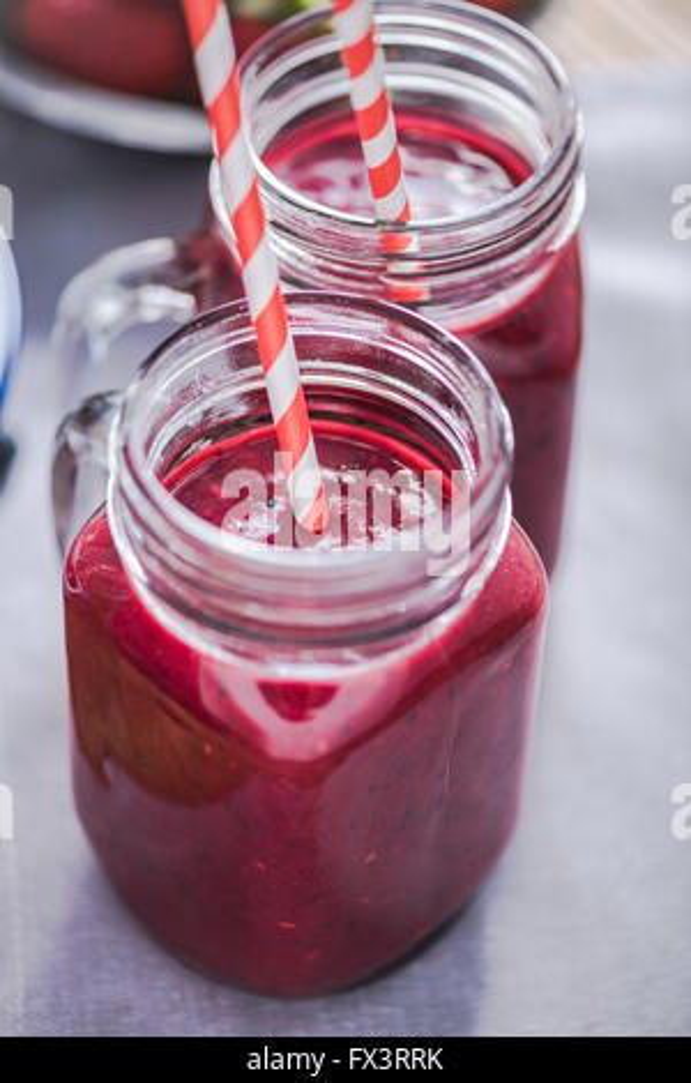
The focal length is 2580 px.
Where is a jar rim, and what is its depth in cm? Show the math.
Position in the image: (279, 561)
Endpoints: (114, 482), (510, 441)
Size in the image = sqrt((510 - 114)**2 + (482 - 441)**2) = 398 px
True size ~ 6.8 cm
Depth = focal length * true size / size in the image = 2580 * 6.8 / 398 = 44.1 cm
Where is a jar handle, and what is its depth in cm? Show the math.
Position in the image: (125, 307)
Endpoints: (61, 367), (201, 233)
Size in the image = sqrt((201 - 61)**2 + (367 - 233)**2) = 194 px
True size ~ 4.2 cm
Depth = focal length * true size / size in the image = 2580 * 4.2 / 194 = 55.9 cm
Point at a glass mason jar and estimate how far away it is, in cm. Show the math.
Position in the image: (298, 660)
Endpoints: (298, 293), (298, 991)
Size in the image = 991 - 293 = 698 px
True size ~ 12.7 cm
Depth = focal length * true size / size in the image = 2580 * 12.7 / 698 = 46.9 cm
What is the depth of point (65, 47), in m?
0.635
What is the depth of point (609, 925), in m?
0.533
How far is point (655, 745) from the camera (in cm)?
55.9
